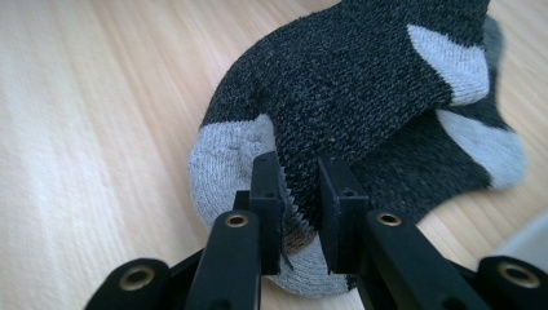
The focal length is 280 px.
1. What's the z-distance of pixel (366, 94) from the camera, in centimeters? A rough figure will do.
approximately 12 centimeters
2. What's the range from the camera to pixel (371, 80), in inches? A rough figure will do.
approximately 5 inches
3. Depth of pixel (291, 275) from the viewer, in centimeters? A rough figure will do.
approximately 11 centimeters
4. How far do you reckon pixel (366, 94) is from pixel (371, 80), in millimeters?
approximately 10 millimeters
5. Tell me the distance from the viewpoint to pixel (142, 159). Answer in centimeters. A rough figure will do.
approximately 16 centimeters
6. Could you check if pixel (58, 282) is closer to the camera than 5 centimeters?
no
